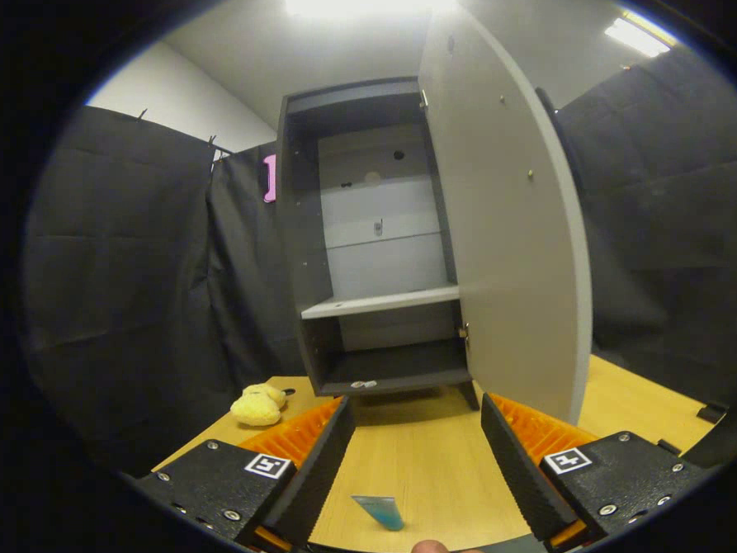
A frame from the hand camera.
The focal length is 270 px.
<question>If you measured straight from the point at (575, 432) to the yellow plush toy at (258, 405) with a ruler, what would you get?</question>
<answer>0.675 metres</answer>
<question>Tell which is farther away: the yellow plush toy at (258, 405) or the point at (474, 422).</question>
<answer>the yellow plush toy at (258, 405)</answer>
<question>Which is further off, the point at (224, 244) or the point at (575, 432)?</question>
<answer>the point at (224, 244)</answer>
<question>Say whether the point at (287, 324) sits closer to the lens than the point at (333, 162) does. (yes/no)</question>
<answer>no</answer>
